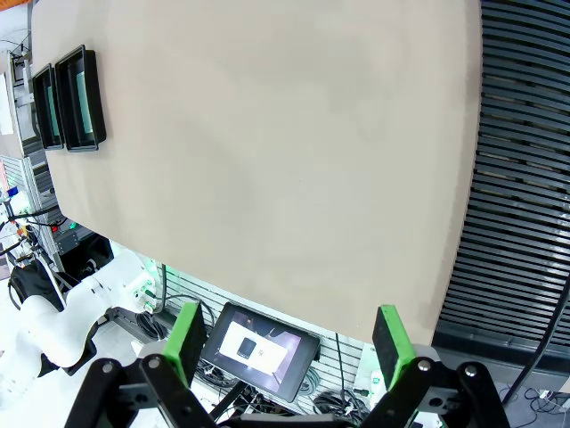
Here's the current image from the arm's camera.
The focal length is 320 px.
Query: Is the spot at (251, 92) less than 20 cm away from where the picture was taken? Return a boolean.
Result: False
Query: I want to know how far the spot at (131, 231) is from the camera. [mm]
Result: Approx. 567 mm
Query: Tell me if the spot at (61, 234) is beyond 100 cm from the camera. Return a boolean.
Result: True
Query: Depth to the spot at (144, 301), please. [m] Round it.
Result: Approx. 0.85 m
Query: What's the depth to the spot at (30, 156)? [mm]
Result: Approx. 1291 mm
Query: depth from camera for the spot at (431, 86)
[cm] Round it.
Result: Approx. 24 cm
